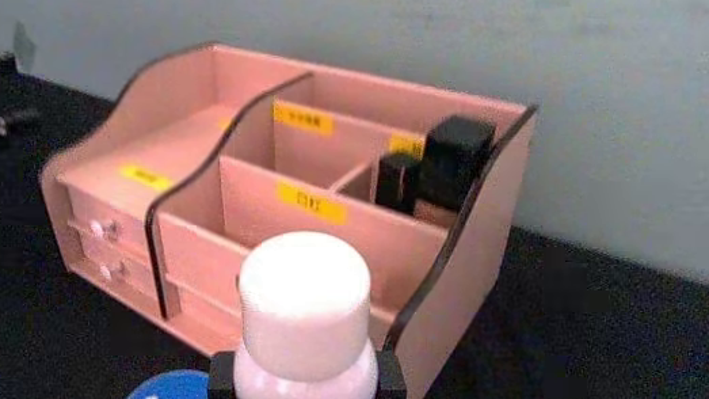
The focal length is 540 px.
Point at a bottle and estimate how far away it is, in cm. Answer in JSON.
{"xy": [305, 358], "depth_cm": 12.7}
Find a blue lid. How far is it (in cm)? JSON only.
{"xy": [179, 390], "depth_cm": 25.5}
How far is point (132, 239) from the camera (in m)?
0.360
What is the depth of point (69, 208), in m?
0.395
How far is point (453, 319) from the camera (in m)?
0.314
